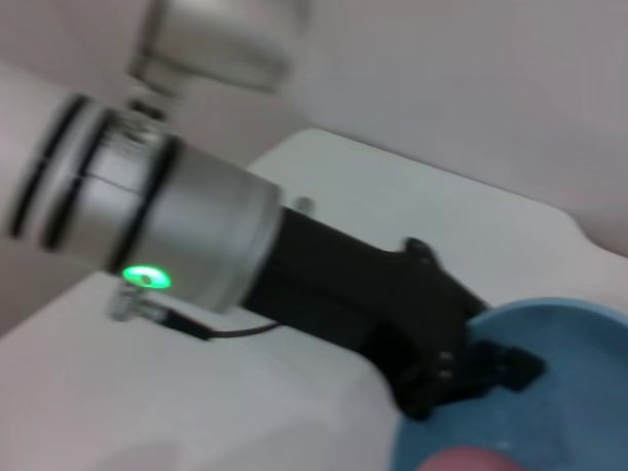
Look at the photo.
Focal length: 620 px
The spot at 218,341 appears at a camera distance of 54 cm.
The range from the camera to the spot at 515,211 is 53 cm.
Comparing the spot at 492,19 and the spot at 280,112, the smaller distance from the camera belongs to the spot at 492,19.
